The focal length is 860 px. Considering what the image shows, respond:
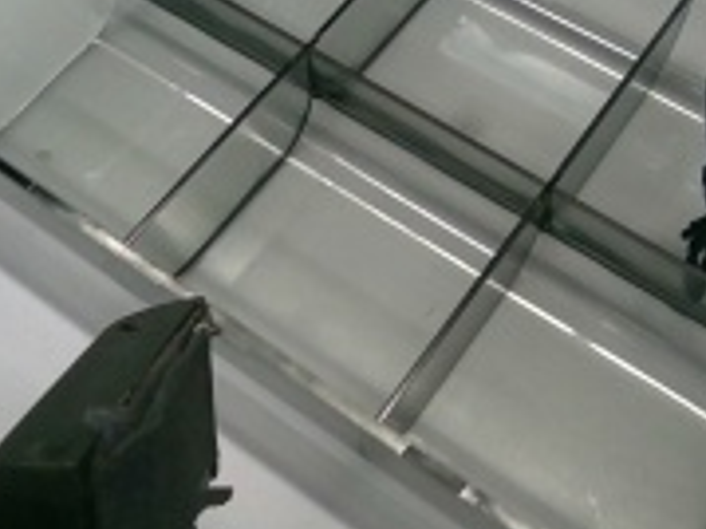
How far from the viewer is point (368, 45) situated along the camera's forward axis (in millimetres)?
203

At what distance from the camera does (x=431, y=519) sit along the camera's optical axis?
0.536 feet

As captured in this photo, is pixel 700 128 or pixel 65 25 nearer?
pixel 700 128

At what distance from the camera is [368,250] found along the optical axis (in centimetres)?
18.6

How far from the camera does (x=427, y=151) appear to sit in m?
0.19

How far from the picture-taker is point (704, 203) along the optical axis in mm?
185

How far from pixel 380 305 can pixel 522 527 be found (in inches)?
2.78

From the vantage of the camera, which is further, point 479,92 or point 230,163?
point 479,92

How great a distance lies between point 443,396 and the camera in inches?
6.75

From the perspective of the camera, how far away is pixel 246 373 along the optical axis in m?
0.16

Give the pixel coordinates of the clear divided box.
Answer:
(226,88)

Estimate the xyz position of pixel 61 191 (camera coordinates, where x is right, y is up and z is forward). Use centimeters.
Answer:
(-6.6, 1.6, 20.1)

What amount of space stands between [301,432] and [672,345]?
77mm

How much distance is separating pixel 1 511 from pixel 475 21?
0.17m

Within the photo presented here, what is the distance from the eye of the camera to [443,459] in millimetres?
167

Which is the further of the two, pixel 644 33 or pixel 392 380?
pixel 644 33

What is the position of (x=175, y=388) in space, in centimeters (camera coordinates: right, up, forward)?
(-1.7, -1.2, 8.4)

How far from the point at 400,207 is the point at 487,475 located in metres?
0.06
